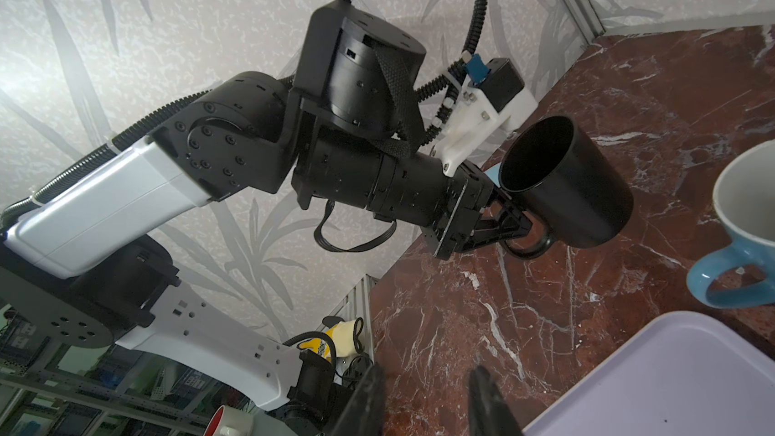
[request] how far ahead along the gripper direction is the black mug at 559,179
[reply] In the pointing direction, the distance still to close between the jaws and the black mug at 559,179 is 17.0 centimeters.
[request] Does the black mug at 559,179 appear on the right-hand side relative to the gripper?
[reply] yep
